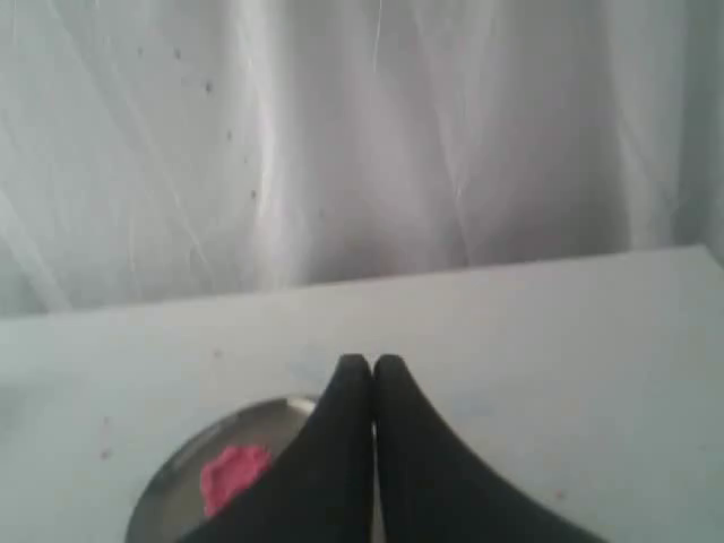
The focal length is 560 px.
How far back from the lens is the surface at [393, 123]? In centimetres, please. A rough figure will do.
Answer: 80 cm.
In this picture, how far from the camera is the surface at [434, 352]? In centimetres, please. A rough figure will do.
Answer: 66 cm.
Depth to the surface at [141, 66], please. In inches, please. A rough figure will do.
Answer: 33 in.
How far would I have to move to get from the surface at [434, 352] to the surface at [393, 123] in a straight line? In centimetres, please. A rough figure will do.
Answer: 33 cm.
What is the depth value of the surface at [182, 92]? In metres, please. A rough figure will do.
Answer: 0.85 m.
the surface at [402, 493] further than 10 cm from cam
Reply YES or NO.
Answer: NO.
